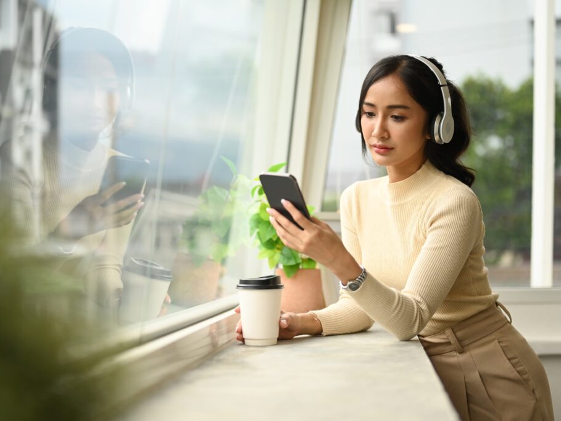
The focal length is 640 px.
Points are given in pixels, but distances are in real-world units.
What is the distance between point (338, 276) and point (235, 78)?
0.86 m

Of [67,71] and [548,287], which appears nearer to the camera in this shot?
[67,71]

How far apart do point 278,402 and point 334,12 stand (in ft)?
7.93

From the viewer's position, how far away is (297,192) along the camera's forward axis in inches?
53.4

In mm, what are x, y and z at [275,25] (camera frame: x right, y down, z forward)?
(-21, -767, 2668)

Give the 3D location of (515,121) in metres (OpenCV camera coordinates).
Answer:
(1.16, -0.44, 3.20)

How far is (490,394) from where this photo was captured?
5.48 ft

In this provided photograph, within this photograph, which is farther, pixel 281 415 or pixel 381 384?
pixel 381 384

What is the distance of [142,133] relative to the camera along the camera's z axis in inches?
44.9

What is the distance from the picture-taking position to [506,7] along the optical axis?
3.11 meters

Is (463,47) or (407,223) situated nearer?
(407,223)

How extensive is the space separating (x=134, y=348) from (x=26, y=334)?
68 cm

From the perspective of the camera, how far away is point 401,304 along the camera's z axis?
4.81 feet

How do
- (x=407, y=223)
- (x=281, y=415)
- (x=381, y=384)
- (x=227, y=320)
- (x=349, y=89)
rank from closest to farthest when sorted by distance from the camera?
(x=281, y=415), (x=381, y=384), (x=227, y=320), (x=407, y=223), (x=349, y=89)

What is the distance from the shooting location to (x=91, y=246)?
2.92 feet

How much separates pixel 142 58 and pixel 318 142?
1.96 metres

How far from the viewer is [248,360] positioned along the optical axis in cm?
126

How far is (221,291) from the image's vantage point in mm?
1904

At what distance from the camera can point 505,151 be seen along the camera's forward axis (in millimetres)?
3195

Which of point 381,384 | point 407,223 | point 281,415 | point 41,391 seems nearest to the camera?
point 41,391

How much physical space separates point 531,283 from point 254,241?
1.80 m

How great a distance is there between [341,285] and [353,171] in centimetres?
169

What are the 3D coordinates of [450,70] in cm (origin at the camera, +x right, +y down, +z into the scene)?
(83, -69, 315)
